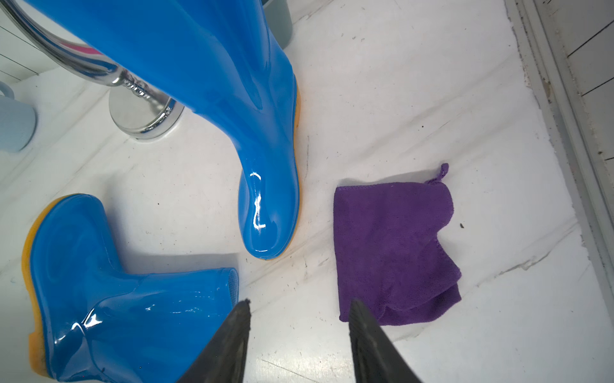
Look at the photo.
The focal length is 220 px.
What is the camera-relative position of the boot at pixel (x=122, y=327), in centimeters, with the axes x right, y down, z forward?
Answer:
(-24.1, 17.5, 29.3)
